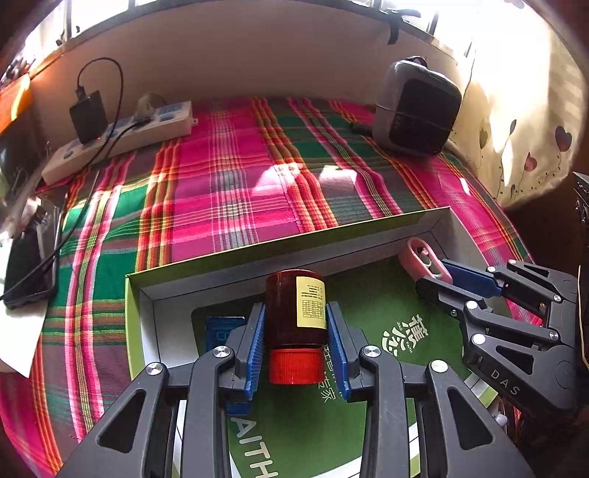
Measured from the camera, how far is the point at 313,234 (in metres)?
0.125

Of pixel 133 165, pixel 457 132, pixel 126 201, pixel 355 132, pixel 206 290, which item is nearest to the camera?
pixel 206 290

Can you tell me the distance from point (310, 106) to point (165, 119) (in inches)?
9.15

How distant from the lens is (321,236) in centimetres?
12.9

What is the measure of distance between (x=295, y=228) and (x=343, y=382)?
0.121 meters

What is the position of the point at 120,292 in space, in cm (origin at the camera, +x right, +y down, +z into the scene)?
(-11.9, 3.0, 12.1)

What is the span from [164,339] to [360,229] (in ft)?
0.451

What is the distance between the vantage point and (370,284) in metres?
0.150

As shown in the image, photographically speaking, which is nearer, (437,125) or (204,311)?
(204,311)

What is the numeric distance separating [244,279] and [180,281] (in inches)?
1.52

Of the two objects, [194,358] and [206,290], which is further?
[206,290]

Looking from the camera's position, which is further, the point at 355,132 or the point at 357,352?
the point at 355,132

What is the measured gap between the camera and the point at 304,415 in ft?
0.325

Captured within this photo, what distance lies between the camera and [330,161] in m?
0.232

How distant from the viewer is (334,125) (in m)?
0.290

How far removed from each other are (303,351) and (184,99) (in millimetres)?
403

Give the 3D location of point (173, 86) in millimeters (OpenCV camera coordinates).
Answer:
(-197, -269, 261)

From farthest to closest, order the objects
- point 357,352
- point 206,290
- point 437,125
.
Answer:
point 437,125
point 206,290
point 357,352

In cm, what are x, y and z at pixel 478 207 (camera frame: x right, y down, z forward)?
(26.4, -6.1, 24.1)

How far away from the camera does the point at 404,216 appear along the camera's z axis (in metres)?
0.145

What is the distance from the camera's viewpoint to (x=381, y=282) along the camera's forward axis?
151mm

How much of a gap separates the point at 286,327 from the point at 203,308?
57 mm

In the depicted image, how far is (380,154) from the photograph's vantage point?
0.260m
